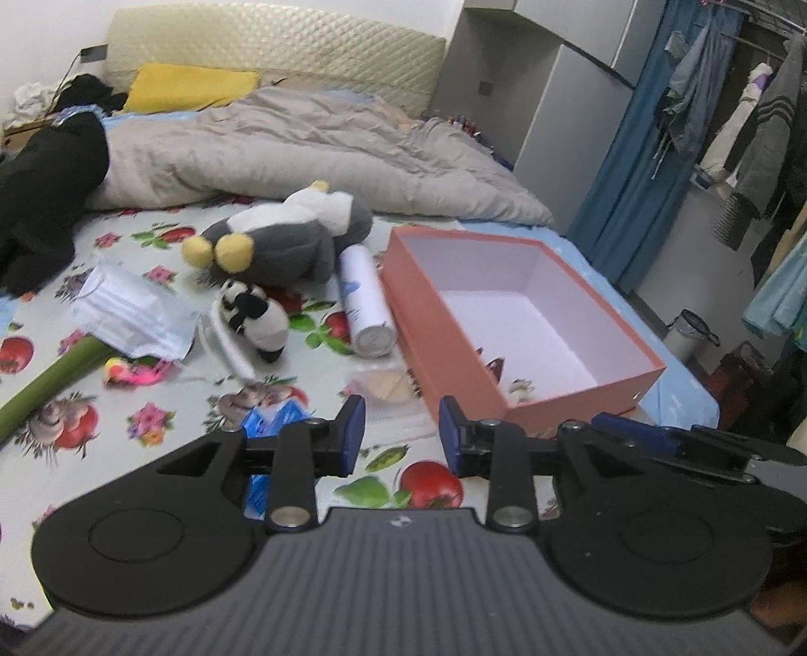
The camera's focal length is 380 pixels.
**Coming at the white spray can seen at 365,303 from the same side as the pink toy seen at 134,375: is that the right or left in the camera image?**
Left.

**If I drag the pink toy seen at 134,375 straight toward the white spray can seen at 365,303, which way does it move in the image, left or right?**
Right.

